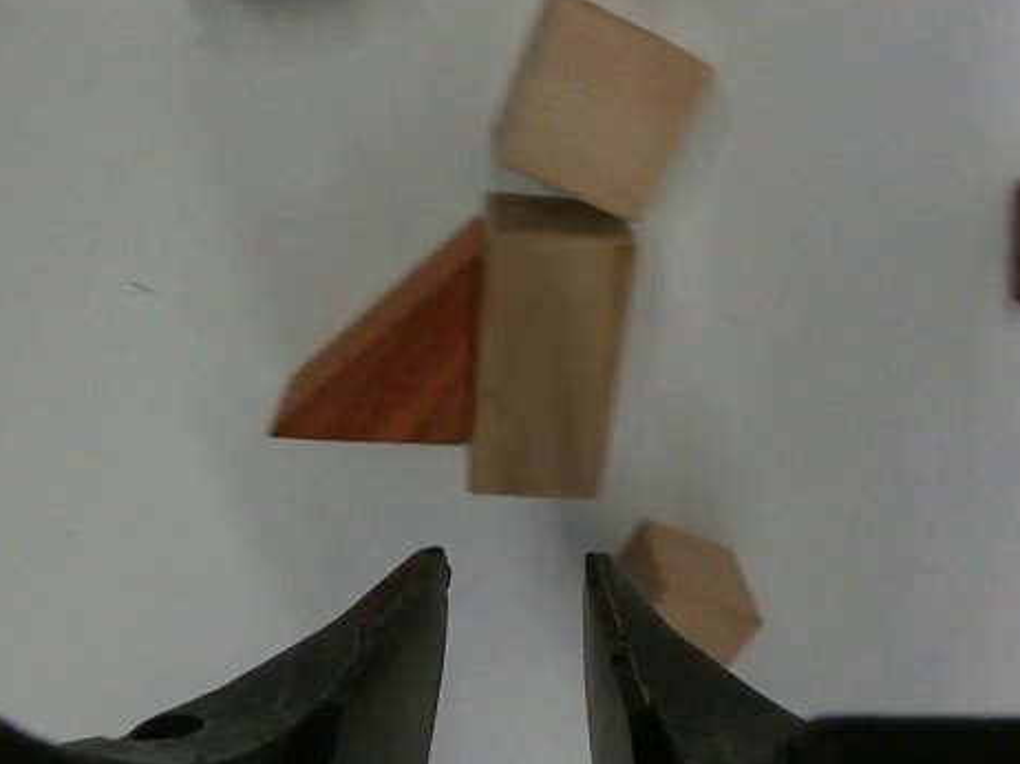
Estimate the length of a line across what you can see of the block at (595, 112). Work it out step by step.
Physical size ≈ 3.0 cm
Edge pixels: (561, 191), (635, 25)
Size in pixels = sqrt((635 - 561)^2 + (191 - 25)^2) = 182 px
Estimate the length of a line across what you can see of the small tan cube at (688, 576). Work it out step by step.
Physical size ≈ 3.9 cm
Edge pixels: (641, 529), (749, 637)
Size in pixels = sqrt((749 - 641)^2 + (637 - 529)^2) = 153 px
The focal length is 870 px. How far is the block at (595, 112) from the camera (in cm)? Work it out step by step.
Distance = focal length * physical size / size in pixels = 870 * 3.0 / 182 = 14.3 cm
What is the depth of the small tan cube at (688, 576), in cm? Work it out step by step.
Distance = focal length * physical size / size in pixels = 870 * 3.9 / 153 = 22.2 cm
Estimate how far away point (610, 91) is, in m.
0.150
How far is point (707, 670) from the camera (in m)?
0.092
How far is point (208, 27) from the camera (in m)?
0.167
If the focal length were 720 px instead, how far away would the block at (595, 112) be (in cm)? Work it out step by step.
Distance = focal length * physical size / size in pixels = 720 * 3.0 / 182 = 11.9 cm
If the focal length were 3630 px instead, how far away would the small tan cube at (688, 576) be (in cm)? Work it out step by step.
Distance = focal length * physical size / size in pixels = 3630 * 3.9 / 153 = 92.5 cm
